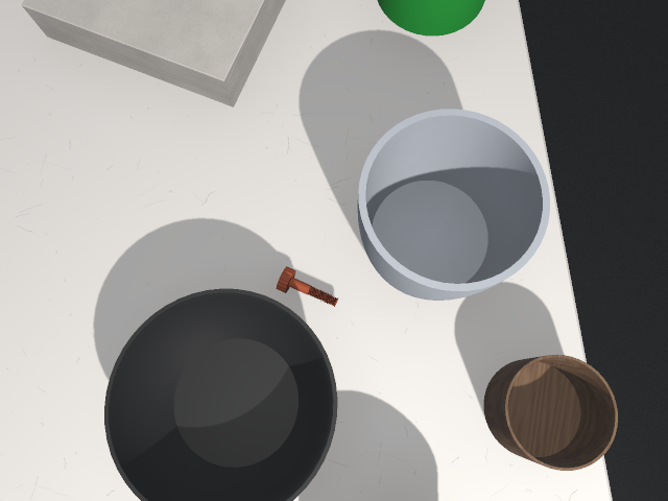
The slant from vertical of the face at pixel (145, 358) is 22°.
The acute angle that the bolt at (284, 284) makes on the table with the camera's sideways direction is 24°.
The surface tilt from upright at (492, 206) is 10°.
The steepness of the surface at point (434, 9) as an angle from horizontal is 90°.
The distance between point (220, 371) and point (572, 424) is 19.7 cm.
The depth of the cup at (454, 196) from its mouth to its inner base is 7.2 cm.
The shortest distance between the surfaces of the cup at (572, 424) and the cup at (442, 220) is 4.1 cm.
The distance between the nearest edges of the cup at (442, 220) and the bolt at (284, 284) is 2.7 cm.
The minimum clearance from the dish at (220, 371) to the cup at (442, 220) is 4.6 cm.
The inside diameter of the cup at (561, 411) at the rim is 5.2 cm.
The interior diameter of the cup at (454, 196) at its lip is 8.3 cm.
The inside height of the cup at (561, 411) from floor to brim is 4.0 cm.
